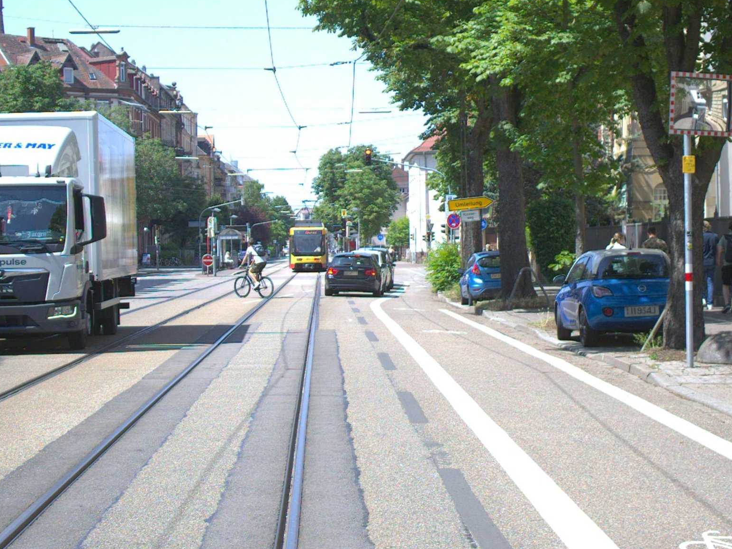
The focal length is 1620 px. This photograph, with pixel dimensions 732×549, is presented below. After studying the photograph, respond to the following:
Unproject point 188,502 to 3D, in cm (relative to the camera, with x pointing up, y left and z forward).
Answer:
(-133, 104, 950)

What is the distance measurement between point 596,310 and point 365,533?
16.5 m

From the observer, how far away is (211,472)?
10.6 m

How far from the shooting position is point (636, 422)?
1415cm

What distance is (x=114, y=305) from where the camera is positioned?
25.3 meters

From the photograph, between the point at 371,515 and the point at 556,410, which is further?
the point at 556,410

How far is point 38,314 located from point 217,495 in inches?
568

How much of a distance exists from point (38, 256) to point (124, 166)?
3.31 meters

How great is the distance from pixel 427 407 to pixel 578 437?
8.05 ft

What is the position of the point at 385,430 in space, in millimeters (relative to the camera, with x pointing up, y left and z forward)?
(-1254, -156, 13128)

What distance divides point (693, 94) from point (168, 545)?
11.8 metres

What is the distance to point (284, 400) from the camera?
609 inches

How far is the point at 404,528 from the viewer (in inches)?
335

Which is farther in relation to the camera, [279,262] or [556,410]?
[279,262]

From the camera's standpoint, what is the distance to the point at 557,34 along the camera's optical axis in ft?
92.6

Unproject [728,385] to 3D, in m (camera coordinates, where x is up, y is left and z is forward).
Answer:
(-1.19, -3.91, 17.57)

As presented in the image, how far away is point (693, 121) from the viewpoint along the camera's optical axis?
727 inches

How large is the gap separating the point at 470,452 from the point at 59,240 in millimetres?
13004

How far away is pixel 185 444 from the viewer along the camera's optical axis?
12194mm

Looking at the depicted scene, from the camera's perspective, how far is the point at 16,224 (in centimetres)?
2374

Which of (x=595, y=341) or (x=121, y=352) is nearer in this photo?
(x=121, y=352)

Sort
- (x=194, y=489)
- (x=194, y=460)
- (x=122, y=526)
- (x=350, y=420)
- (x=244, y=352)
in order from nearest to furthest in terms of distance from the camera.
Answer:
(x=122, y=526), (x=194, y=489), (x=194, y=460), (x=350, y=420), (x=244, y=352)

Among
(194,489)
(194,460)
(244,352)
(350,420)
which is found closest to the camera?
(194,489)
